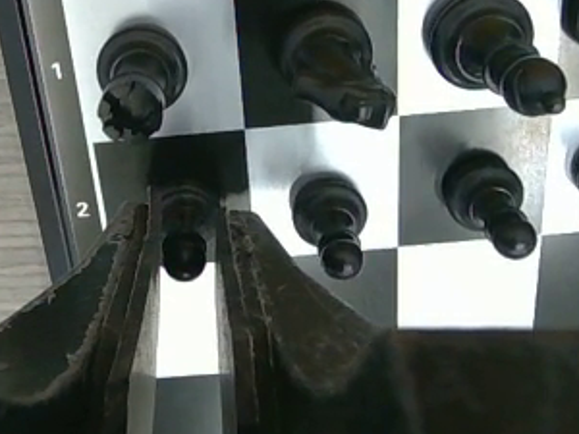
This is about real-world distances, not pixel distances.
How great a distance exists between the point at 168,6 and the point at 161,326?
0.247 feet

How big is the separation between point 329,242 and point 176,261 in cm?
3.1

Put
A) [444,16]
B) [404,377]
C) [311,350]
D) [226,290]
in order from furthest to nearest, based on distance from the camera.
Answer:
[444,16] → [226,290] → [311,350] → [404,377]

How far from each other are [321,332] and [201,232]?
0.07 m

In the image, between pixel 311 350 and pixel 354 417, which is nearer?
pixel 354 417

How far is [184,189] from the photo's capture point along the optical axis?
158 millimetres

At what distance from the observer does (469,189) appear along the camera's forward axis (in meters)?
0.16

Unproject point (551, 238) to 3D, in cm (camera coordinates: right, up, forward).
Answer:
(5.7, -0.4, 17.4)

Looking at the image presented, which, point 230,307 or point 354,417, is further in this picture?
point 230,307

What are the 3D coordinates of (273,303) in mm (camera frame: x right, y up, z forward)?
(-2, -10, 94)

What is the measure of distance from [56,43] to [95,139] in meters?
0.02

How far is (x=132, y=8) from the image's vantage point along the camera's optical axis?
13.9 cm

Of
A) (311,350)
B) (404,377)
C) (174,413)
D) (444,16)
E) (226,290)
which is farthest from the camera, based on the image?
(174,413)

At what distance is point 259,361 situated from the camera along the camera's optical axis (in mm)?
77

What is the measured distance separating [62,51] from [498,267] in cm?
10.6

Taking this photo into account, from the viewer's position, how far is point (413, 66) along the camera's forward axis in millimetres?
150

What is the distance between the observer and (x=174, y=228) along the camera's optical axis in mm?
154

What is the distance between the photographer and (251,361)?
0.262 ft

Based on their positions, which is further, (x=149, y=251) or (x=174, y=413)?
(x=174, y=413)

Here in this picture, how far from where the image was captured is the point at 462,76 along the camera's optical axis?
0.14 meters

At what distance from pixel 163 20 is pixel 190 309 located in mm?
68

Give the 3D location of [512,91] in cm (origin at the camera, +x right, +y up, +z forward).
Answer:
(3.5, 2.0, 12.2)

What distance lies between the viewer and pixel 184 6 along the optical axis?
5.49 inches
